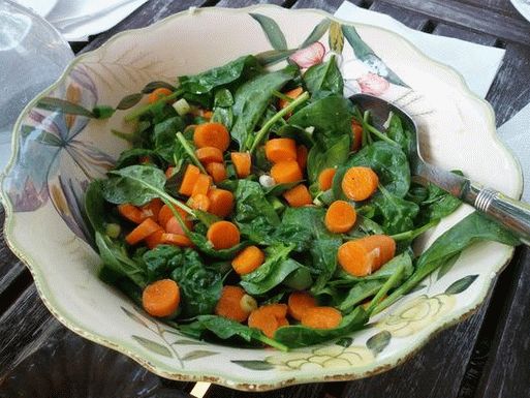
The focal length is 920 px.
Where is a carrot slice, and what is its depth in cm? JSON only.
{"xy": [366, 254], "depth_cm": 55.6}
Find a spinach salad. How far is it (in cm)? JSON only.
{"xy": [268, 207], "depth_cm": 60.3}
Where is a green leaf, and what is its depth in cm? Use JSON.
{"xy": [255, 102], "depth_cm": 66.1}
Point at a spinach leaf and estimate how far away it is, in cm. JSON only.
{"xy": [451, 249], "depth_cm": 53.9}
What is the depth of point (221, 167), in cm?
63.9
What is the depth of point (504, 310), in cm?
58.2
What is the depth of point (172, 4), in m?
0.838
